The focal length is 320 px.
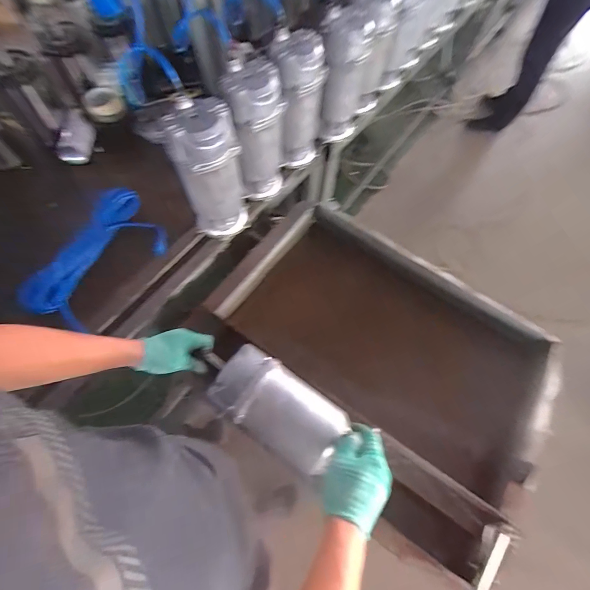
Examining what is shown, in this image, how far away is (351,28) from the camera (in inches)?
30.74

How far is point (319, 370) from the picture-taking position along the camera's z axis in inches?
51.96

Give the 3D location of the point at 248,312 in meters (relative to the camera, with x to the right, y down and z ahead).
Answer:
(-0.170, 0.063, 1.170)

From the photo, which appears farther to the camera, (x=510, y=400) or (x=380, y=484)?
(x=510, y=400)

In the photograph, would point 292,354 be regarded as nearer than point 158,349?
No

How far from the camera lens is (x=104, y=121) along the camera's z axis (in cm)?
94.2

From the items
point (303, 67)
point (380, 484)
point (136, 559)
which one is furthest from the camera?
point (303, 67)

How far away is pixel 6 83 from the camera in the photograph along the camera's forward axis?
84.3 cm

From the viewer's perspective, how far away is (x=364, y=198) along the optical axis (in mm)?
2147

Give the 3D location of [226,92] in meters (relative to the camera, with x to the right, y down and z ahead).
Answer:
(-0.141, -0.419, 0.663)

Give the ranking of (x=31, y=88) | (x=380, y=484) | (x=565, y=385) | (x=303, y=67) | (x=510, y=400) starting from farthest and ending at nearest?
(x=565, y=385) > (x=510, y=400) > (x=31, y=88) > (x=303, y=67) > (x=380, y=484)

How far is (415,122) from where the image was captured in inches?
78.02

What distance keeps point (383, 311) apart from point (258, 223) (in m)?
0.60

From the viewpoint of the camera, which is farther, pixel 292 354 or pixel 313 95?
pixel 292 354

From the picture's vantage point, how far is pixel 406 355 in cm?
124.7

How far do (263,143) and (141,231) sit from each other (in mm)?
407

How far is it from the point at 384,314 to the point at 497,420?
20.53 inches

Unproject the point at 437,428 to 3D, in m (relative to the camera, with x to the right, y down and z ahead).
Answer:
(0.541, 0.504, 1.213)

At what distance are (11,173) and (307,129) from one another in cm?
87.4

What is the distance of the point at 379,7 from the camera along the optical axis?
2.771 ft

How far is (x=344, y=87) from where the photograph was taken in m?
0.84

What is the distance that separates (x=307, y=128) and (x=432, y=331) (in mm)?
814

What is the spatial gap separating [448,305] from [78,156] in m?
1.29
